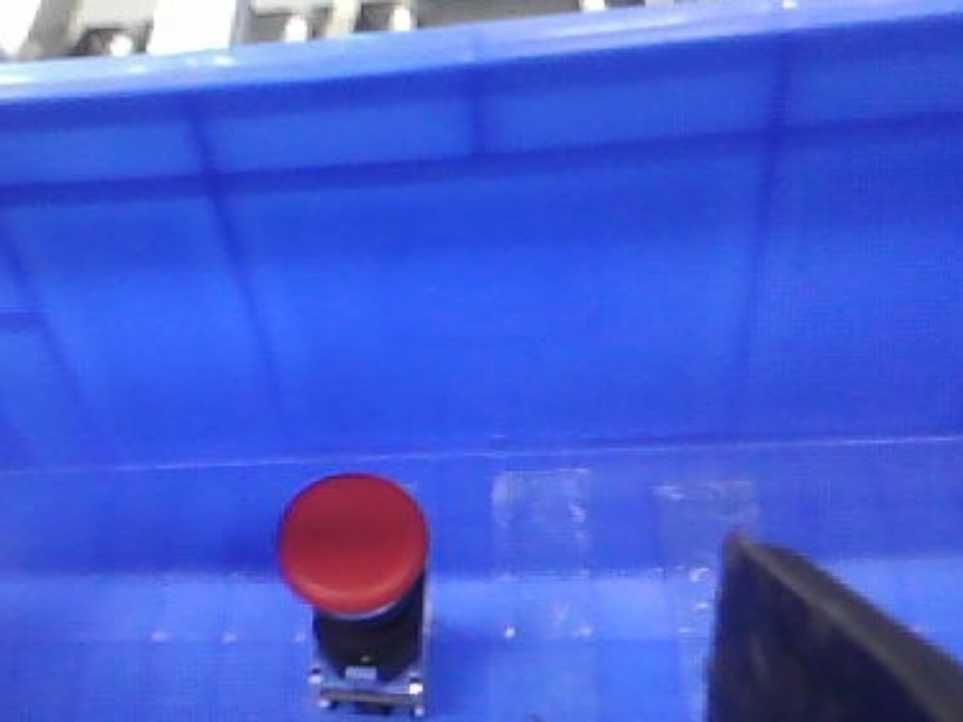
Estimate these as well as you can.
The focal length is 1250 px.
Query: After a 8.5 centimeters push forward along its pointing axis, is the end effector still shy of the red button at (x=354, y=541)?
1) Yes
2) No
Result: 1
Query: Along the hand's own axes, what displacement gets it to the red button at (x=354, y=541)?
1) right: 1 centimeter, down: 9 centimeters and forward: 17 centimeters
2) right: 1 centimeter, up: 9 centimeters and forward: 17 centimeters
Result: 1
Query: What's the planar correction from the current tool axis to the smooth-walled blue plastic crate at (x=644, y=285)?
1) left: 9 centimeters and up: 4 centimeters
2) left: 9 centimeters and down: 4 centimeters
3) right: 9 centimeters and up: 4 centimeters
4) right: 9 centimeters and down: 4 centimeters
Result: 4
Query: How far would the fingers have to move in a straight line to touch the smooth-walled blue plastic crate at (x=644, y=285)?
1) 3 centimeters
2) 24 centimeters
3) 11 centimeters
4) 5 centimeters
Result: 2
